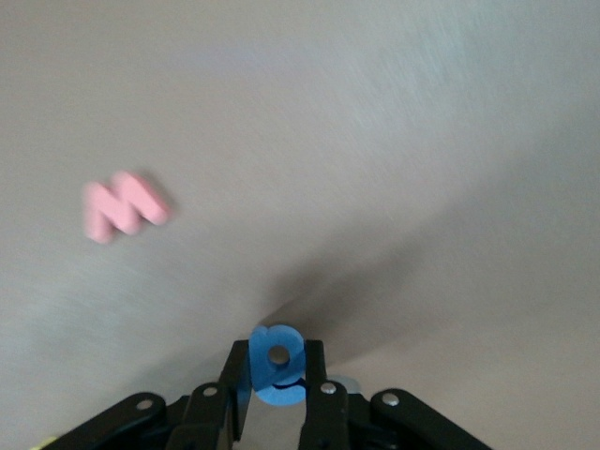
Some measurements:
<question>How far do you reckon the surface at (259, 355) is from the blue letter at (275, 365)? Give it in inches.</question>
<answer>0.4 inches</answer>
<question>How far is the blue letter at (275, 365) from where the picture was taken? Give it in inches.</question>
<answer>6.1 inches</answer>
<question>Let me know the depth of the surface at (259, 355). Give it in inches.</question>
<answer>5.9 inches</answer>
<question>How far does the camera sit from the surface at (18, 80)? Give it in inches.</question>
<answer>6.4 inches</answer>
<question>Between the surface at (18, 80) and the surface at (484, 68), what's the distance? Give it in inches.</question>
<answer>8.1 inches</answer>
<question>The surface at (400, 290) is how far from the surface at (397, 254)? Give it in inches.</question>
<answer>0.6 inches</answer>
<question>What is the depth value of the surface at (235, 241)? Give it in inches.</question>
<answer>6.5 inches</answer>
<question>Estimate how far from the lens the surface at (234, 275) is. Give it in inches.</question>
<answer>6.6 inches</answer>
